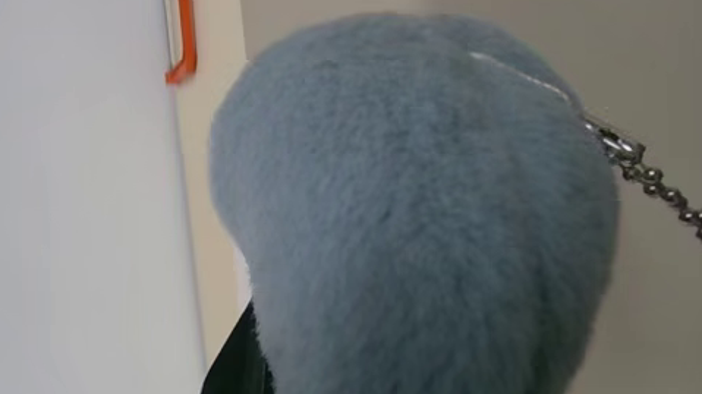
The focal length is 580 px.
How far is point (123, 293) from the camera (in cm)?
56.1
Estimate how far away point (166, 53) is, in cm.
55.6
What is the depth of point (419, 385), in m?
0.056
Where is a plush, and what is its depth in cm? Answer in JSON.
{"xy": [415, 188], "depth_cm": 5.7}
